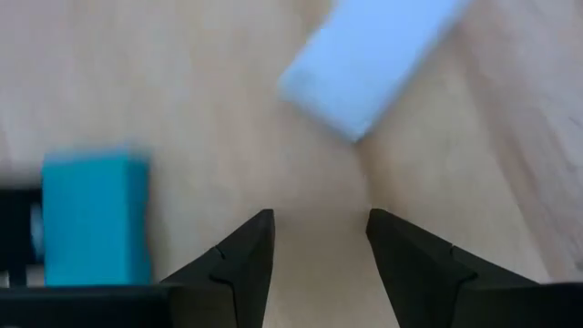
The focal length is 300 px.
1. Should you shift left or right to be lined up with the teal block at [94, 181]?
The answer is left.
